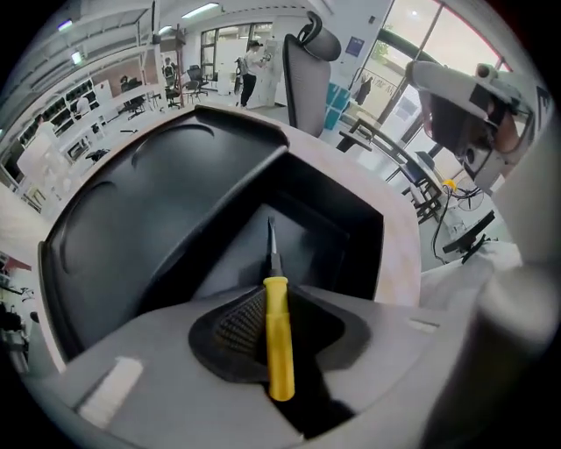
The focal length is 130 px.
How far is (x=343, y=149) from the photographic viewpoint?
0.86 meters

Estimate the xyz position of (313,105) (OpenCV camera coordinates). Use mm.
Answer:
(172, -561, 503)

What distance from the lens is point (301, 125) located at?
1.601 ft

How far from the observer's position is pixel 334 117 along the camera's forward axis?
2252 mm

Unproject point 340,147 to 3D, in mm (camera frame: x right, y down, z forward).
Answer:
(467, -553, 853)

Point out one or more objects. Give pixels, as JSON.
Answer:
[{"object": "black container", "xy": [337, 240]}, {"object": "screwdriver", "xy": [280, 342]}, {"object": "thin metal shaft", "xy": [273, 251]}]

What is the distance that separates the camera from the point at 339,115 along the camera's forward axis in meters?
2.17

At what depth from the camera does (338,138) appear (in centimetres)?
239.4

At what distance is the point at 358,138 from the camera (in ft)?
2.42

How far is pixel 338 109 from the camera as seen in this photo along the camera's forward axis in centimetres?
207.6

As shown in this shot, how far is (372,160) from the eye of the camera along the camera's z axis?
244.9cm
